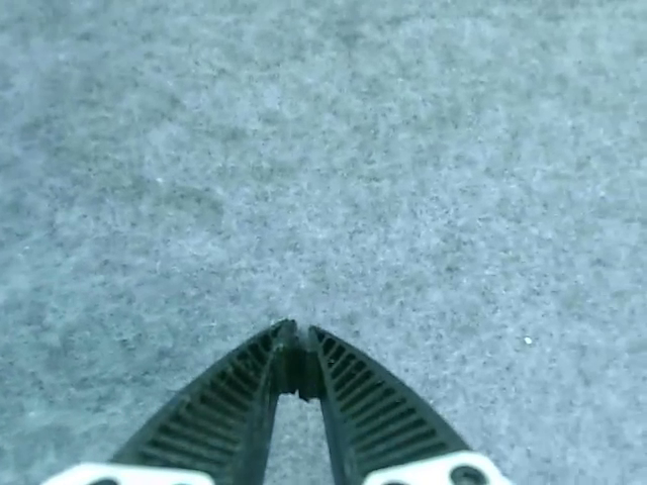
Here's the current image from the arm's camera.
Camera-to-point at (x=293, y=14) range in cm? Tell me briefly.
Close to 16.3 centimeters.
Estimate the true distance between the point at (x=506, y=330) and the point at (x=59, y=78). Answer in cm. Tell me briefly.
16.7 centimeters or so.
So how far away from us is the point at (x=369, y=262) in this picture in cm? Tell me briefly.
14.7 centimeters or so.
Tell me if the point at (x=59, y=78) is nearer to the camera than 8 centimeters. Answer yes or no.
No
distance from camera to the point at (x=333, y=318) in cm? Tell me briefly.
The camera is 14.2 centimeters from the point at (x=333, y=318).
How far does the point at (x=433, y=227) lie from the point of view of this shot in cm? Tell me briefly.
The depth is 15.2 centimeters.
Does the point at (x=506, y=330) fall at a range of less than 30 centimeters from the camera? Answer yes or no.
Yes
